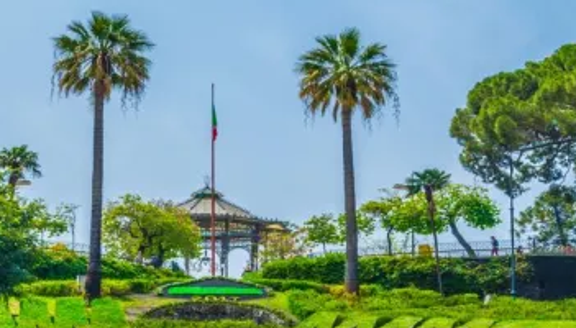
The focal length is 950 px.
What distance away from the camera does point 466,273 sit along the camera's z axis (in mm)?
49607

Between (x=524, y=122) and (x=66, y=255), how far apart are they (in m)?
25.6

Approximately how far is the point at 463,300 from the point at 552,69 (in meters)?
10.4

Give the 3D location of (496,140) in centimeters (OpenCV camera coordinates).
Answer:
(861, -97, 3961)

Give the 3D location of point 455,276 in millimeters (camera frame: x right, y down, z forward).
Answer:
(8776, 5914, 49830)

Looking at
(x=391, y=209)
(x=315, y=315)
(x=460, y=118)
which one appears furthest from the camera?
(x=391, y=209)

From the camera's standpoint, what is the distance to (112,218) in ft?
214

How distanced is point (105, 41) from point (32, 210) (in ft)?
30.4

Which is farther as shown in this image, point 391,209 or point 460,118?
point 391,209

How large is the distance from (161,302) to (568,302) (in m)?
16.9

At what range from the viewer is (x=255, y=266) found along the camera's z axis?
72.8m

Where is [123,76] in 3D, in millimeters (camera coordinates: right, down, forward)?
(-7276, -3878, 41995)

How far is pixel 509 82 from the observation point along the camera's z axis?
4136cm

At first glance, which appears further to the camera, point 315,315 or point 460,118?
point 460,118

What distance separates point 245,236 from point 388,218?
36.8ft

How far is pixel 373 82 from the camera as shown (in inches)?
1754

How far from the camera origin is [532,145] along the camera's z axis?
3959 cm

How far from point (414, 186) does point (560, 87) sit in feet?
94.3

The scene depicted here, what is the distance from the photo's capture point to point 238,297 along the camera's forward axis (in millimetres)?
42209

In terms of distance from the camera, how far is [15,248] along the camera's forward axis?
30399 mm

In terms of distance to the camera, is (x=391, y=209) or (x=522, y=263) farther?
(x=391, y=209)

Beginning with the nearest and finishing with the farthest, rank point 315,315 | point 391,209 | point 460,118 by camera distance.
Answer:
point 315,315 < point 460,118 < point 391,209

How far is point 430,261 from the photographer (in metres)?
50.4
